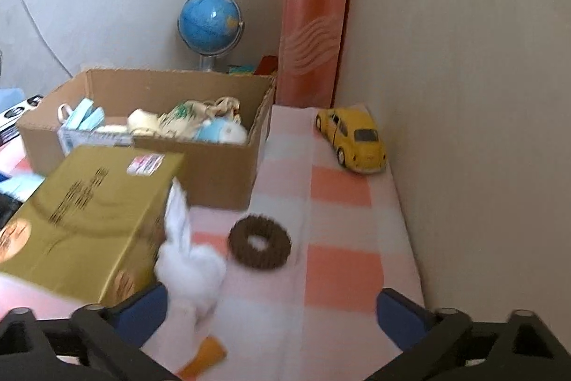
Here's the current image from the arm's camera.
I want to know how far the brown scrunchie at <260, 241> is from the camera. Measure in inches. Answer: 9.8 inches.
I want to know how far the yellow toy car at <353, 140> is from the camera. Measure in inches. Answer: 13.0 inches.
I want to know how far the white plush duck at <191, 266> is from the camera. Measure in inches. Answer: 7.7 inches.
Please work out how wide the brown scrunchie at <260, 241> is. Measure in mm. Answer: 46 millimetres.
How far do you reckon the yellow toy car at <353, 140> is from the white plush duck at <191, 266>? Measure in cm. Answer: 20.9 centimetres.
